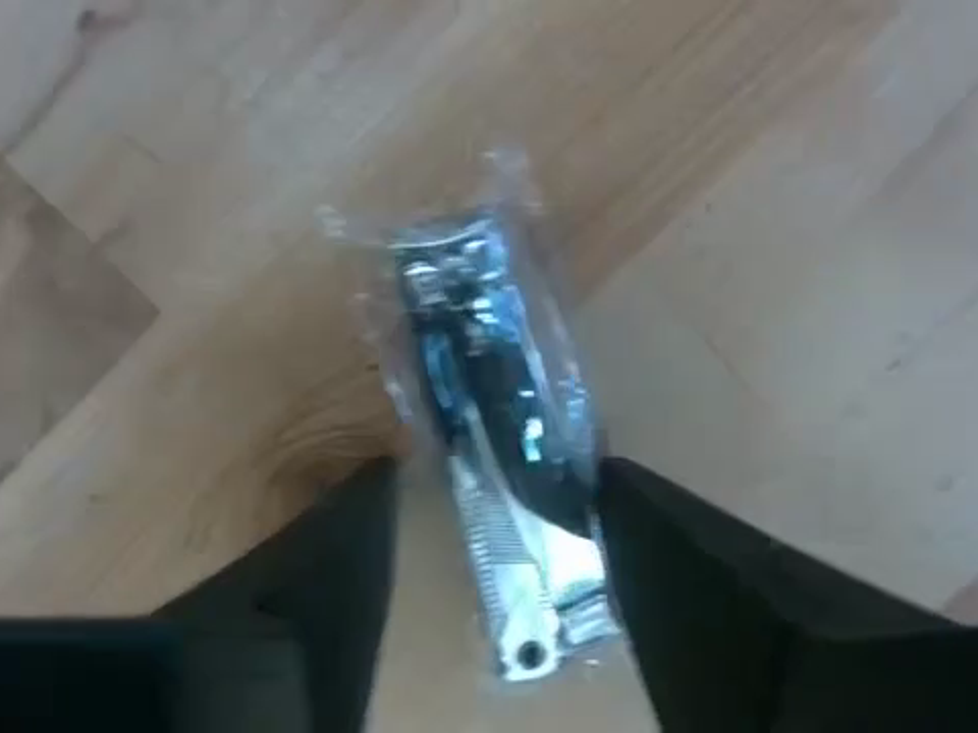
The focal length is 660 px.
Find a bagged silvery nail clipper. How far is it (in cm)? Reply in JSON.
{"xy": [459, 308], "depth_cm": 9.3}
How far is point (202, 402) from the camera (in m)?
0.102
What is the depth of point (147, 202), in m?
0.095
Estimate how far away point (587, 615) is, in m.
0.104
